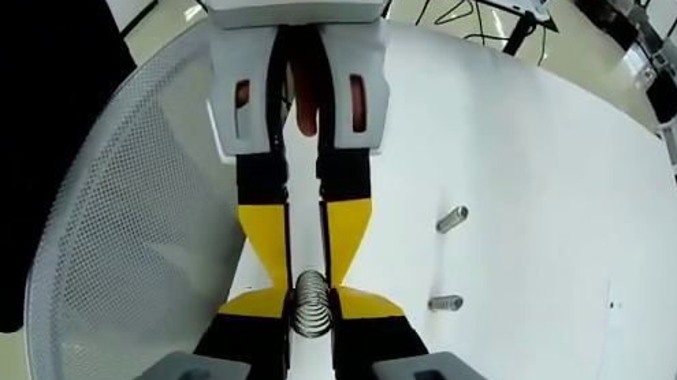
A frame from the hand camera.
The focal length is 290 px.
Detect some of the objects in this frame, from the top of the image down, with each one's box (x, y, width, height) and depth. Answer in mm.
1. metal cylinder: [436, 205, 33, 29]; 264 mm
2. metal cylinder: [428, 295, 36, 17]; 220 mm

